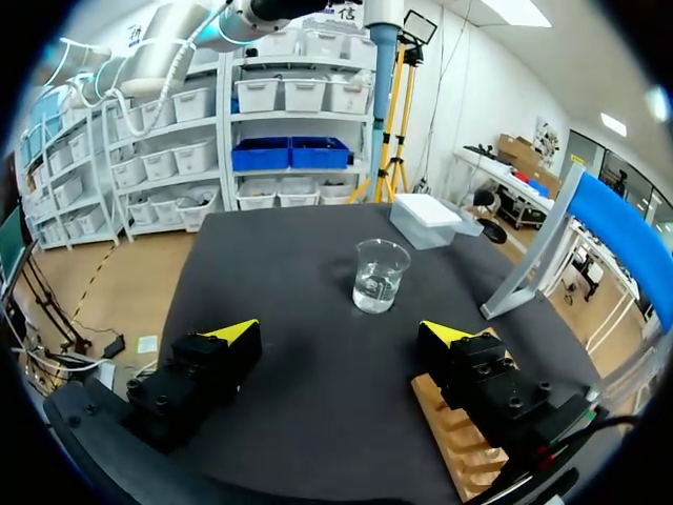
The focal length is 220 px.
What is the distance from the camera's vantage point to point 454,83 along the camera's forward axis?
180.4 cm

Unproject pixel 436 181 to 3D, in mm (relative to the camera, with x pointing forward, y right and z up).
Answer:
(2541, 1212, 806)

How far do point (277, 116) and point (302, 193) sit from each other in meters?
0.704

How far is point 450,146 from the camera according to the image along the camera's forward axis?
7.519 feet

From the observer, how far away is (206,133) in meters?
1.565

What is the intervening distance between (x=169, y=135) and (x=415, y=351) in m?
2.402

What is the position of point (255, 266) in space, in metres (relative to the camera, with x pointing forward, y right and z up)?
(0.344, -0.141, -0.035)

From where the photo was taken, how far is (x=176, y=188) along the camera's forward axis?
158.6 centimetres

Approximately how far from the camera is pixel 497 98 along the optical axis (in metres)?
1.957

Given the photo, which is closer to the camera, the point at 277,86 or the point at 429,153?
the point at 277,86

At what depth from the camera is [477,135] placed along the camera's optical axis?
2257mm

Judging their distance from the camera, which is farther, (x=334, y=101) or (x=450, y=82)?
(x=450, y=82)

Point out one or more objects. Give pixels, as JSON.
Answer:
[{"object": "beaker", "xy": [380, 275]}, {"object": "wooden rack", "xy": [457, 436]}]

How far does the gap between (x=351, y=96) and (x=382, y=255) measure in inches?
56.51

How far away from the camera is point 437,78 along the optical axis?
1.741 metres

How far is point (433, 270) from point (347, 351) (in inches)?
8.80

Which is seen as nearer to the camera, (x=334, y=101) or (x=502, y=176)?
(x=334, y=101)

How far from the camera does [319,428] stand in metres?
0.161
